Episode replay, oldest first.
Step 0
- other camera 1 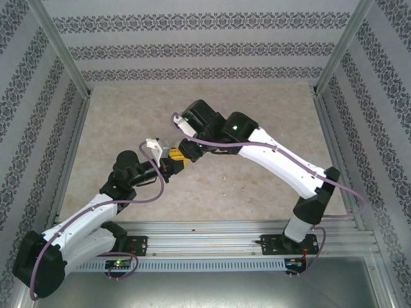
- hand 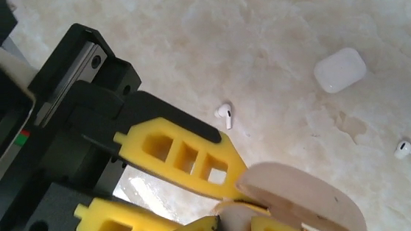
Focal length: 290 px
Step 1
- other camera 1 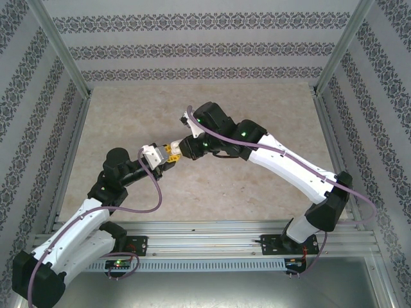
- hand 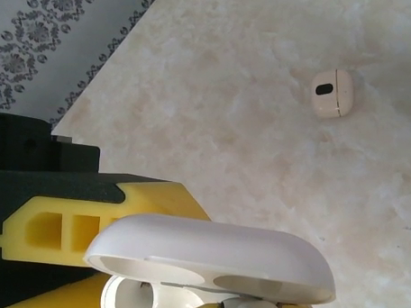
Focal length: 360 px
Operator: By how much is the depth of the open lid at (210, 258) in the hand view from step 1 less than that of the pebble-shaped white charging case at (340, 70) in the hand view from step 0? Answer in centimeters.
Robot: 27.7
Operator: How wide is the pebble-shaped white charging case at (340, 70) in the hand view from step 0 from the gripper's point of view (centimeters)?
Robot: 5.9
